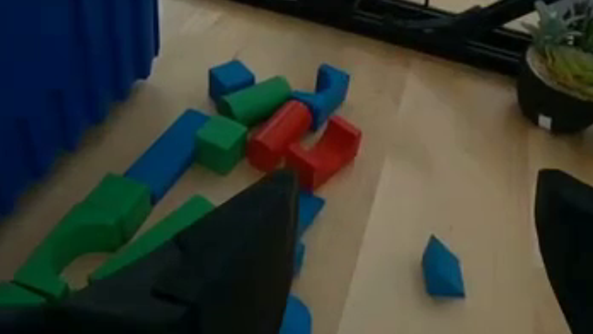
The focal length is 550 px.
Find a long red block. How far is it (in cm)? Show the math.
Pixel: (287, 126)
Edges: (252, 163), (307, 108)
Apparent span = √((307 − 252)² + (163 − 108)²) = 78 px
Actual span ≈ 6.5 cm
Distance = focal length × actual span ÷ apparent span = 550 × 6.5 ÷ 78 = 45.8 cm
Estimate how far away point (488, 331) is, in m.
0.370
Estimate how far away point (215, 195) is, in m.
0.416
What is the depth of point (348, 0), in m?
0.618
